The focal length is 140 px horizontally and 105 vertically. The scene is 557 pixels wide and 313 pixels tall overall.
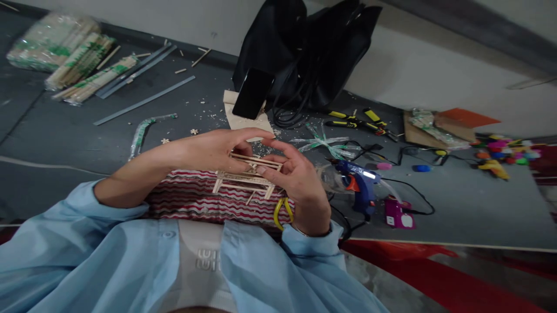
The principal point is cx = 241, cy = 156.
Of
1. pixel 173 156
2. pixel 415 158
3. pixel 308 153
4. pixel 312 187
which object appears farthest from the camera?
pixel 415 158

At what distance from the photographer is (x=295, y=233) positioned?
0.867 ft

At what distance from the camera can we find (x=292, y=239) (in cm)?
26.3

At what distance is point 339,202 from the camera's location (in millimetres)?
380

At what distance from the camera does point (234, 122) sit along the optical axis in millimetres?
380

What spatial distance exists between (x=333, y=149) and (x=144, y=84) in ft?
1.891

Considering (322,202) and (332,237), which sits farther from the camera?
(332,237)

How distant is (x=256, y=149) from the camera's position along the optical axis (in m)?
0.374

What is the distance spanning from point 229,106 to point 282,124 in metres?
0.172

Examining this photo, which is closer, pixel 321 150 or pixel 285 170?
pixel 285 170

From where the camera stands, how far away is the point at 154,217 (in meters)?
0.268

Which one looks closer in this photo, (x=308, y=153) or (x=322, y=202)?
(x=322, y=202)

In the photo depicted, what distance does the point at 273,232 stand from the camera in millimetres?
329

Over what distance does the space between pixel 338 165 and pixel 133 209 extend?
0.369 meters

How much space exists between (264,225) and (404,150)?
2.070 ft

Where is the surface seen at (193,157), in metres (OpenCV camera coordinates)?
(-0.051, 0.002, 0.147)

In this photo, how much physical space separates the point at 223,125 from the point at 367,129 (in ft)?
1.679

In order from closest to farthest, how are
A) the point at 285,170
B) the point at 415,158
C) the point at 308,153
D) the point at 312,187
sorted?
the point at 312,187 < the point at 285,170 < the point at 308,153 < the point at 415,158

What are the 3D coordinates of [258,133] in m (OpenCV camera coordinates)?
(0.024, -0.040, 0.190)

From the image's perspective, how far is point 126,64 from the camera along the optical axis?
34.3cm

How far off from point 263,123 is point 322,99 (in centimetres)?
18.5

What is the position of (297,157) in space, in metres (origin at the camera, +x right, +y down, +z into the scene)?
(0.083, 0.003, 0.203)

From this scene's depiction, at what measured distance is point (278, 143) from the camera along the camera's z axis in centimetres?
22.4
